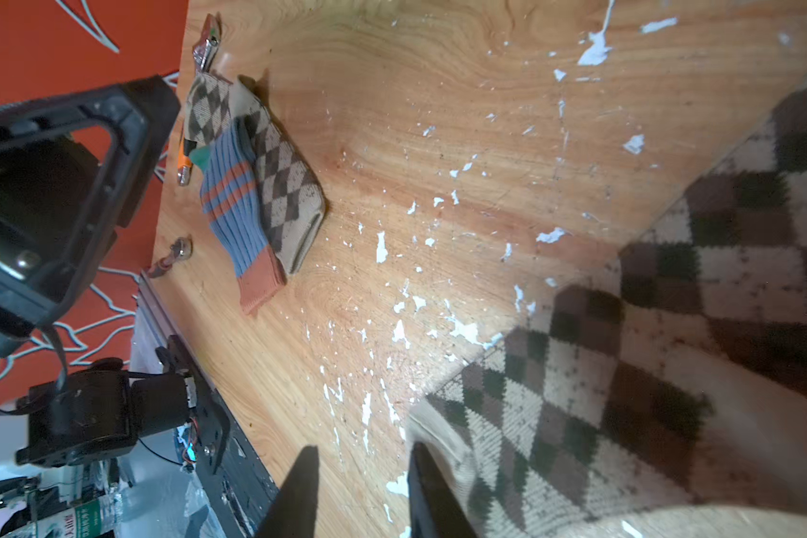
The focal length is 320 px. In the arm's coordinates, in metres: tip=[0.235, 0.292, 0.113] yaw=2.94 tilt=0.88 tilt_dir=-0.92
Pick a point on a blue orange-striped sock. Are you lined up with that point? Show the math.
Blue orange-striped sock: at (230, 199)
Going straight down, the gripper lands at: (493, 396)
Offset right in the image: about -0.256 m
Offset up in the image: about 0.144 m
Image right, in the arm's axes = (cos(yaw), sin(yaw)) = (cos(2.94), sin(2.94)) = (-0.980, 0.200)
Image up, in the arm's axes = (-sin(yaw), cos(yaw)) = (-0.200, -0.980)
Move = offset right * image right + offset up * image up = -0.256 * (-0.980, 0.200) + 0.144 * (-0.200, -0.980) = (0.222, -0.192) m
Target = tip + move = (0.235, 0.292) + (0.222, -0.192) = (0.457, 0.100) m
Distance to move = sqrt(0.222^2 + (-0.192)^2) = 0.294 m
Lined up (within 0.02 m)? 0.294 >= 0.02, so no
